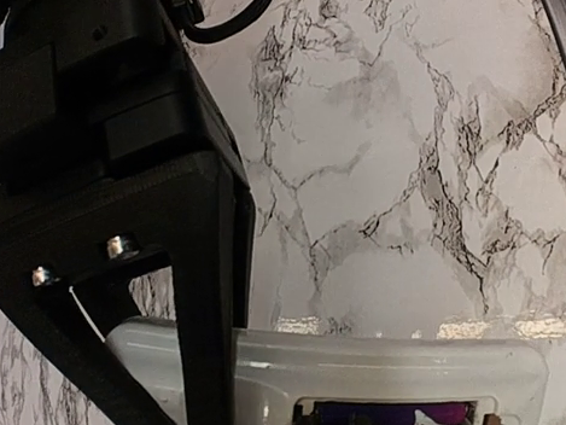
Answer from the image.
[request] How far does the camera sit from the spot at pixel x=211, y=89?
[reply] 33.7 cm
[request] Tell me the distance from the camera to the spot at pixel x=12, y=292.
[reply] 7.8 cm
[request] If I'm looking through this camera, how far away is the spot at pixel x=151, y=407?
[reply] 8.9 cm
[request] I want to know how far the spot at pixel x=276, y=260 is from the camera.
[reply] 25.2 cm
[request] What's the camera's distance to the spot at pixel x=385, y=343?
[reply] 9.8 cm
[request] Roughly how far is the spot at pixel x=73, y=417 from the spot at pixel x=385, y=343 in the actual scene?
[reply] 34.9 cm
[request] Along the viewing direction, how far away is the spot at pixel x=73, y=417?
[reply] 31.5 cm
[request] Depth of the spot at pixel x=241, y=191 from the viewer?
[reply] 11.9 cm
